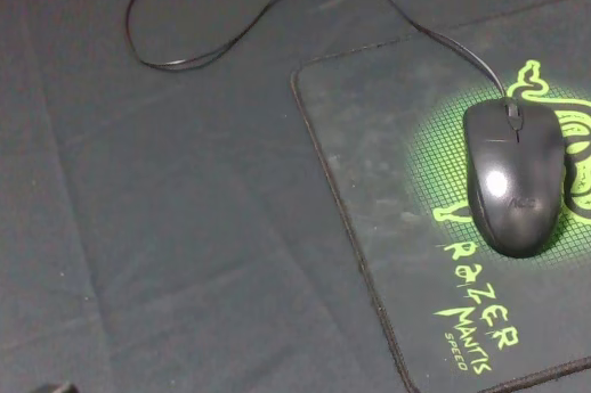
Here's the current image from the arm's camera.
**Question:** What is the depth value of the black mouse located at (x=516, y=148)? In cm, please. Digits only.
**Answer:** 40.1

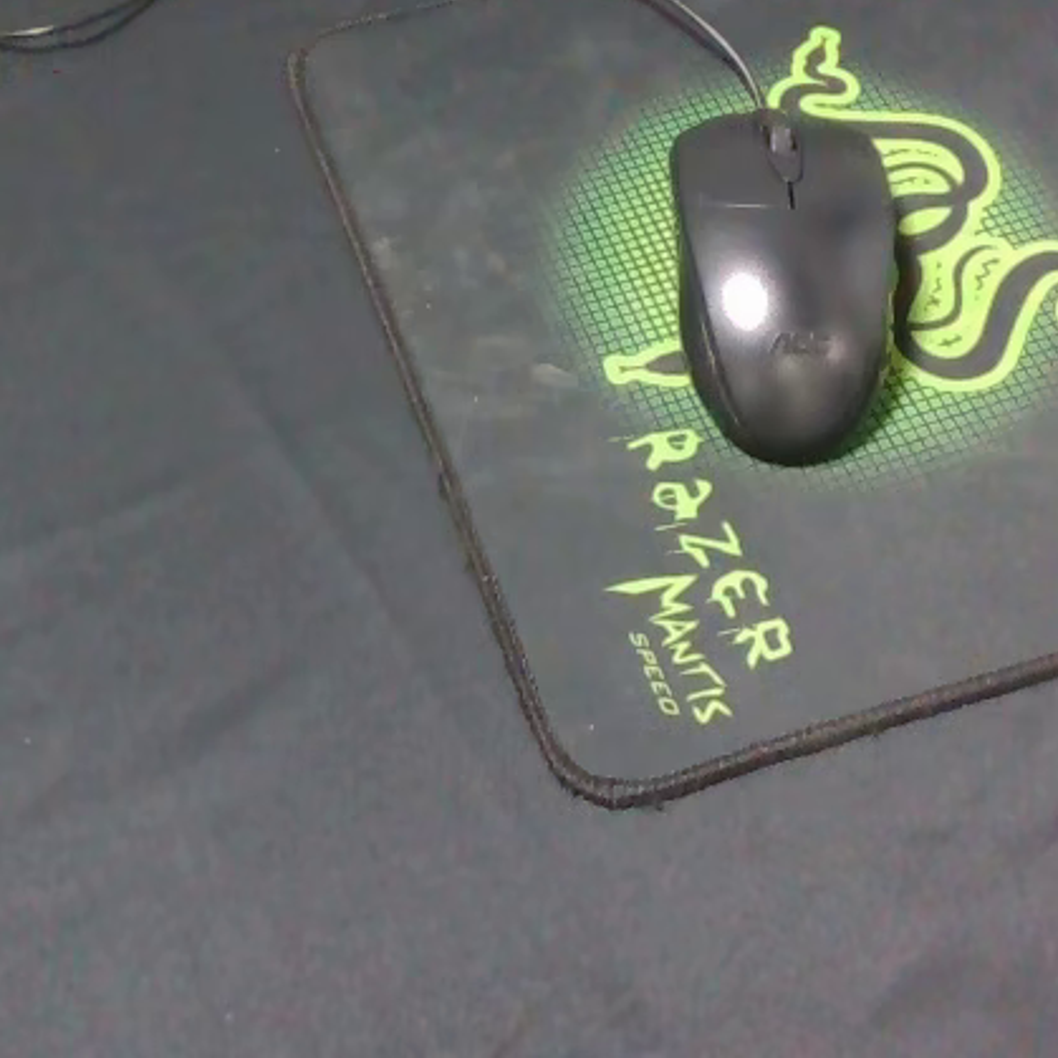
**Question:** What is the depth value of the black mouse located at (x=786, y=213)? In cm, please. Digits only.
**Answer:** 40.3

